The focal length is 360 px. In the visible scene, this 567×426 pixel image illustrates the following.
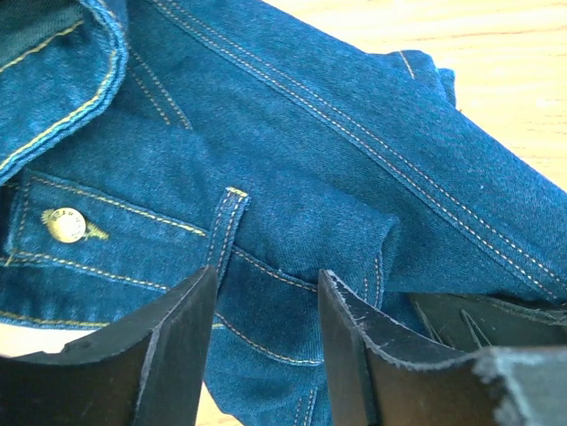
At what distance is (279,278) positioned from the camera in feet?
0.490

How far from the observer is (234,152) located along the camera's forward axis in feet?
0.537

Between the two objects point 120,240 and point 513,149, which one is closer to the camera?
point 120,240

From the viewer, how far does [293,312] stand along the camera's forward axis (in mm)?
150

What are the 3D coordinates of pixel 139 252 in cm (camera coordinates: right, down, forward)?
(-6.6, 1.8, 16.1)

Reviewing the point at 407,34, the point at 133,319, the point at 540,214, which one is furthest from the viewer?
the point at 407,34

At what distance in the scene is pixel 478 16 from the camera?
0.807 ft

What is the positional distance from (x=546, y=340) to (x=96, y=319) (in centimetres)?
19.3

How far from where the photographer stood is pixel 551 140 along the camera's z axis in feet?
0.856

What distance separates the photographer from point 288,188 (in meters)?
0.152

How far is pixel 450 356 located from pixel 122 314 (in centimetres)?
15.2

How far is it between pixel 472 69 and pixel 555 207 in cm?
15.2

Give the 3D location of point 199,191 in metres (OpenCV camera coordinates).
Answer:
(-0.036, -0.009, 0.155)

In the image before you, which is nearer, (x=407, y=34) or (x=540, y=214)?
(x=540, y=214)

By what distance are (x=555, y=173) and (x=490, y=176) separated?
0.172 meters

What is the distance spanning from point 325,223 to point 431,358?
3.31 inches

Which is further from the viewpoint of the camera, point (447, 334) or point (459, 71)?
point (459, 71)

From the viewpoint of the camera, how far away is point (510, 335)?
14.4 centimetres

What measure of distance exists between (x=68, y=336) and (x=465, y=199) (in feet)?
0.748

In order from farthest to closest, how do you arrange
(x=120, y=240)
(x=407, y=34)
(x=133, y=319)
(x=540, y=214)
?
1. (x=407, y=34)
2. (x=120, y=240)
3. (x=540, y=214)
4. (x=133, y=319)

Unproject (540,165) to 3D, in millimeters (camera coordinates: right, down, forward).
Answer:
(191, -36, 261)

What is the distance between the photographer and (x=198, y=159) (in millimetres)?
157

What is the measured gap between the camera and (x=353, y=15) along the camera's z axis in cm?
23.1
